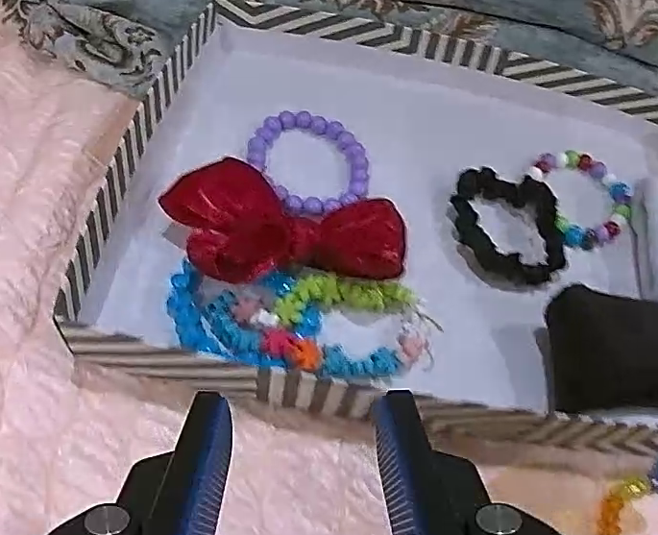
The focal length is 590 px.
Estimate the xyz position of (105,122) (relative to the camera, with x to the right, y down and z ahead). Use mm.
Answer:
(-124, -80, 304)

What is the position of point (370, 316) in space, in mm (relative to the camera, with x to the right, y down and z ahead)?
(18, 21, 250)

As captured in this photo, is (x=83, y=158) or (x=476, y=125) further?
(x=476, y=125)

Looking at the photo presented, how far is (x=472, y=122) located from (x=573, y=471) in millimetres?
201

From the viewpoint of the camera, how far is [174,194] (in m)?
0.249

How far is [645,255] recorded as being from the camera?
0.272 metres

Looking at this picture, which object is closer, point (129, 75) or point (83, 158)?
point (83, 158)

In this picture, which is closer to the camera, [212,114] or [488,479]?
[488,479]

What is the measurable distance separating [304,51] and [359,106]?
0.169 feet

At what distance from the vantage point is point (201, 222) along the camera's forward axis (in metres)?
0.244

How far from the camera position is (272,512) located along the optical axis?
0.641 ft

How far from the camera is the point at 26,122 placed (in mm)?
301

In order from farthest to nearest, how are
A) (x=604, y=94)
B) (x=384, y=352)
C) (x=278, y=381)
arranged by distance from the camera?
(x=604, y=94), (x=384, y=352), (x=278, y=381)

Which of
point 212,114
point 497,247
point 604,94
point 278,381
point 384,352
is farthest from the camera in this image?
point 604,94

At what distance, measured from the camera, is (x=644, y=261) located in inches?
10.79

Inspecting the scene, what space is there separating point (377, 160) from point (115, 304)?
0.492 feet

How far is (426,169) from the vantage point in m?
0.303

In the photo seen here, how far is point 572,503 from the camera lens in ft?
0.690

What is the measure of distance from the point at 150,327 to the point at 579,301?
178 millimetres

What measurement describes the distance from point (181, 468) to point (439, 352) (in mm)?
170

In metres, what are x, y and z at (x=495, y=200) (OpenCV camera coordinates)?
(0.087, -0.035, 0.298)

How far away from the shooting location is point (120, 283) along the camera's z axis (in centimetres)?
24.1
